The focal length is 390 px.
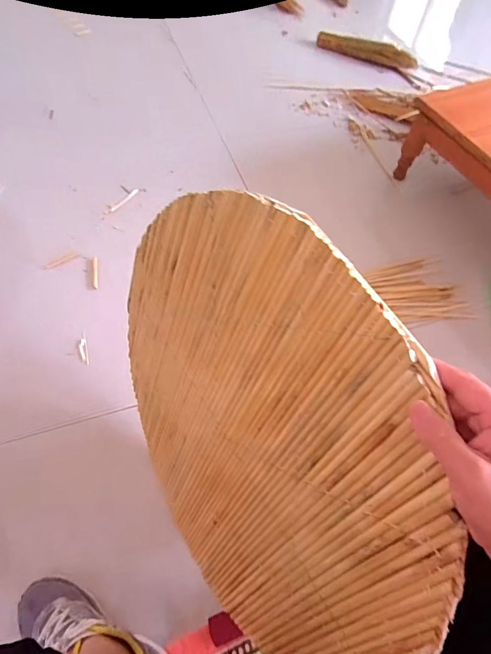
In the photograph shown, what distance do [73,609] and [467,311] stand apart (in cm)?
99.2

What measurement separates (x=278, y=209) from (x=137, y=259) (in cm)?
31.1

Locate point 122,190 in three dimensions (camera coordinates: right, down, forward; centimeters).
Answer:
(-34.9, -38.7, 110.4)

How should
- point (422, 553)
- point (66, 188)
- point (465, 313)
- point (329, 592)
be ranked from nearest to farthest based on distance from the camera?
point (422, 553), point (329, 592), point (465, 313), point (66, 188)

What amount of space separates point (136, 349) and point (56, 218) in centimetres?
56.9

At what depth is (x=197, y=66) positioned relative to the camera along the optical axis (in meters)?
1.704

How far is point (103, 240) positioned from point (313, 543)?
34.19 inches

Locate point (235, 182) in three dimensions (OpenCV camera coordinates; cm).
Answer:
(-3.0, -42.5, 114.9)

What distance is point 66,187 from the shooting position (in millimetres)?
1114

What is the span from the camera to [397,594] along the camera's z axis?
31.7 cm

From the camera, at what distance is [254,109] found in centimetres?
137.2

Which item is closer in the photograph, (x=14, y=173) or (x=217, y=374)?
(x=217, y=374)

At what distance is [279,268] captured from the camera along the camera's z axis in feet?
1.180

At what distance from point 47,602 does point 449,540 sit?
1.915 feet

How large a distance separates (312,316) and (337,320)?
0.027 meters

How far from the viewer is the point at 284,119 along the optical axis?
1333 millimetres

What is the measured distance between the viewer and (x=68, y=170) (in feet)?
3.828

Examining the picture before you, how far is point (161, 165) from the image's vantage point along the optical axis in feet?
3.835

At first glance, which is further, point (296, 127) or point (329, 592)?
point (296, 127)

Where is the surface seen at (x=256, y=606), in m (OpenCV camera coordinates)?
(0.014, 0.353, 0.492)

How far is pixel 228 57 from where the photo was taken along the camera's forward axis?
66.59 inches

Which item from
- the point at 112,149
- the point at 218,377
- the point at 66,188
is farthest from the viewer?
the point at 112,149

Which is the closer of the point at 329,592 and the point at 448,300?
the point at 329,592
